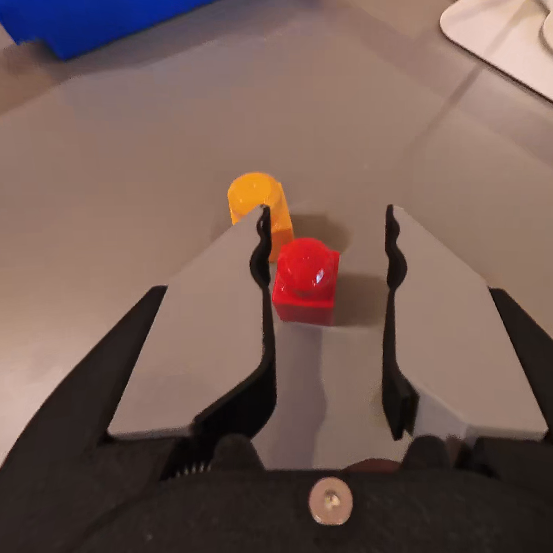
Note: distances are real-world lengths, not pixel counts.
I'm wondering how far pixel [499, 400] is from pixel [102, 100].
Roughly 33.9cm in a straight line.
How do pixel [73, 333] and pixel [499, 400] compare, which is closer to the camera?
Pixel [499, 400].
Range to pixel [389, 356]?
Looks like 7.5cm.
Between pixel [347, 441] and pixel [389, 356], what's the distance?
I get 13.8cm.
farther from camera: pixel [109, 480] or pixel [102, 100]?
That's pixel [102, 100].
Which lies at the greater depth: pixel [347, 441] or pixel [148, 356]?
Pixel [347, 441] is more distant.
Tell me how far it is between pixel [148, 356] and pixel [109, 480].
Approximately 2.3cm.
